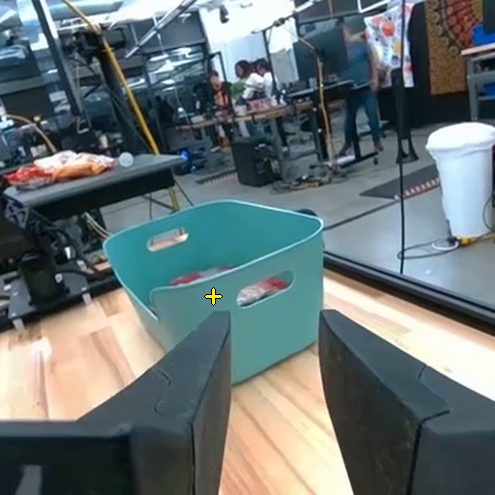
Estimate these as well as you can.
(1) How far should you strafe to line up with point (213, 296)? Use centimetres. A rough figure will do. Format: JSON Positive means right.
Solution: {"right_cm": -3}
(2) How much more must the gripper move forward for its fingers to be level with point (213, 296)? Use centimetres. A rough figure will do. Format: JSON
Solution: {"value_cm": 24}
